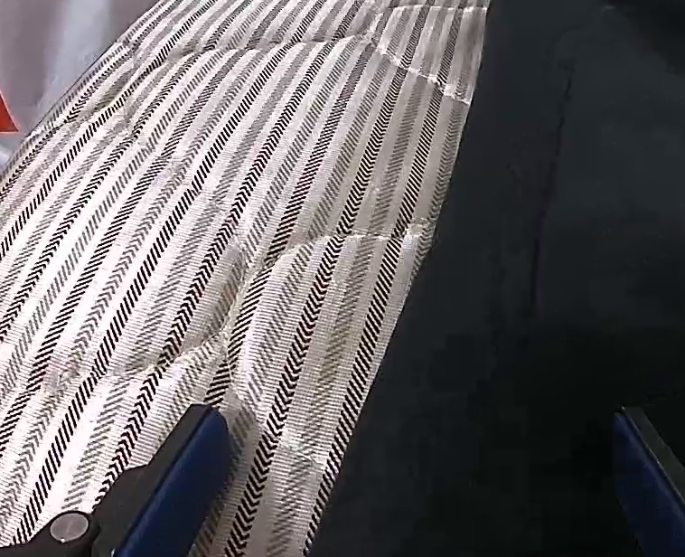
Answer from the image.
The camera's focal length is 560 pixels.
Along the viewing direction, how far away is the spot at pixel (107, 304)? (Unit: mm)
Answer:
It's 139 millimeters away.
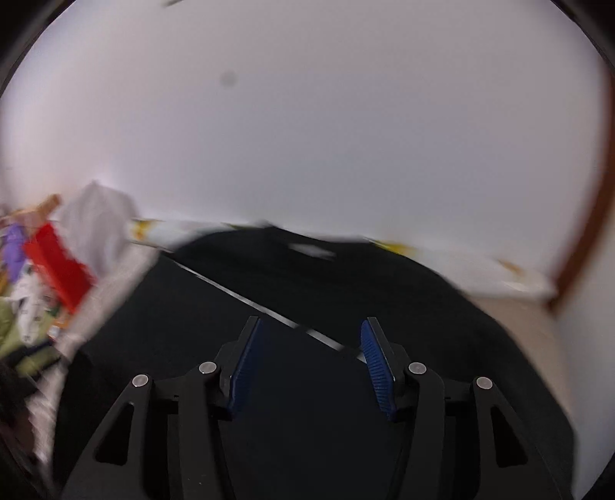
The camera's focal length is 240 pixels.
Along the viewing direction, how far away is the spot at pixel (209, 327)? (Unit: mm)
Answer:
It's 287 millimeters away.
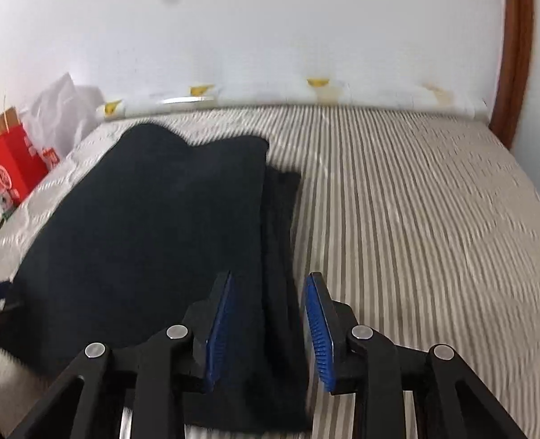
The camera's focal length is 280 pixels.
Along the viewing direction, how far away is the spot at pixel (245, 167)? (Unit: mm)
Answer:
It's 253 millimeters away.
